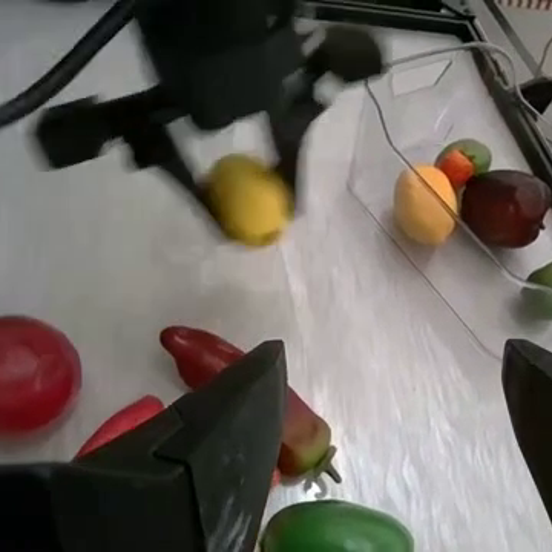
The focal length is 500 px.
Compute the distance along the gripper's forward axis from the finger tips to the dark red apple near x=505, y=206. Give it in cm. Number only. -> 32.8
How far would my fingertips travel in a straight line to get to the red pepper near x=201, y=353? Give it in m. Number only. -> 0.223
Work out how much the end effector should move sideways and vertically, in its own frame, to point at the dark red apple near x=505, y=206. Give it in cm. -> right by 12.4 / down by 3.6
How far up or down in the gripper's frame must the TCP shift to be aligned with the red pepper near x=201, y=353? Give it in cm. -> down by 9.5
